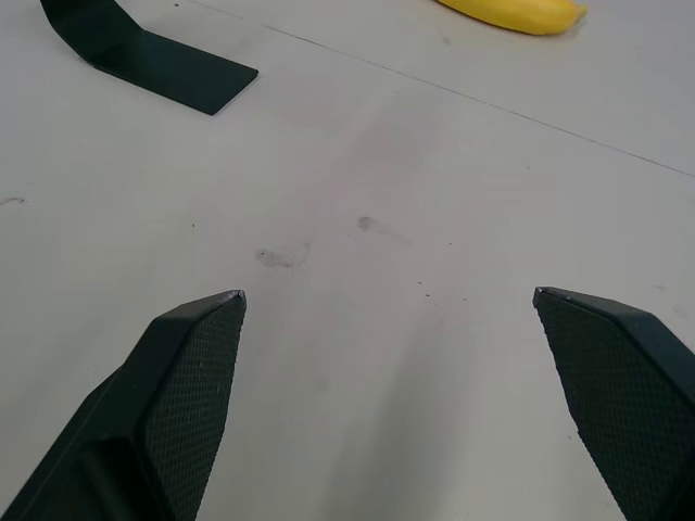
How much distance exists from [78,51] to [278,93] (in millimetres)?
125

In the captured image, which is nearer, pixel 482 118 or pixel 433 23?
pixel 482 118

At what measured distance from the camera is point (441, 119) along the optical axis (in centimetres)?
28.3

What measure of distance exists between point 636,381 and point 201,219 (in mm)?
186

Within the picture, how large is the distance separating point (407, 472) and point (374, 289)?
0.251 feet

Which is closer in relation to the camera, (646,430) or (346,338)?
(646,430)

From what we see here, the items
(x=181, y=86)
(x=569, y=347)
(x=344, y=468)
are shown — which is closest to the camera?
(x=569, y=347)

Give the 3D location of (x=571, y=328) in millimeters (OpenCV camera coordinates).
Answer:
(46, 15, 87)

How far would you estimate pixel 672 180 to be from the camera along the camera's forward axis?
272mm

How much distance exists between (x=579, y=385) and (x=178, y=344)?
0.249 ft

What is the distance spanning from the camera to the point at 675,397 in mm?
60

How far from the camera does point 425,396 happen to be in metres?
0.163

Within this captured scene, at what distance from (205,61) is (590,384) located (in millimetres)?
292

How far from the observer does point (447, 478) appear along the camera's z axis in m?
0.146

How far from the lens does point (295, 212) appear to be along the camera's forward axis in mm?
217

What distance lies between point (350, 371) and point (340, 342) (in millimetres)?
13

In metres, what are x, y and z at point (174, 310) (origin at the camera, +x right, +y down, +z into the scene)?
(-0.033, 0.011, 0.083)

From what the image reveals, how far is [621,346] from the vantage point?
0.071m

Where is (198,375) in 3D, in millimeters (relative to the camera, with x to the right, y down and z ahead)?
(-25, 20, 73)

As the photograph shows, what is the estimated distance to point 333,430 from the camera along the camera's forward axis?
15.1 cm

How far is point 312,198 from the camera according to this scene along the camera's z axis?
0.737ft

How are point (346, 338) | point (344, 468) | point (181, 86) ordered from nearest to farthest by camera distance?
point (344, 468) → point (346, 338) → point (181, 86)

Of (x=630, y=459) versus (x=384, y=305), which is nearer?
(x=630, y=459)
